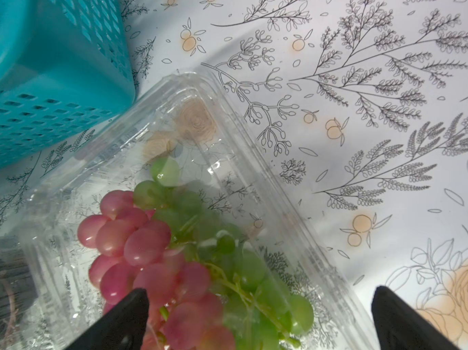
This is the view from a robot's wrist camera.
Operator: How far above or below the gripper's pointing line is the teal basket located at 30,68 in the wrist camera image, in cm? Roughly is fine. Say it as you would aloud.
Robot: up by eight centimetres
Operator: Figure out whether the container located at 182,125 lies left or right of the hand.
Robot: left
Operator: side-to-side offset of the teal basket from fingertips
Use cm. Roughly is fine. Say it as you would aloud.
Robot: left by twelve centimetres
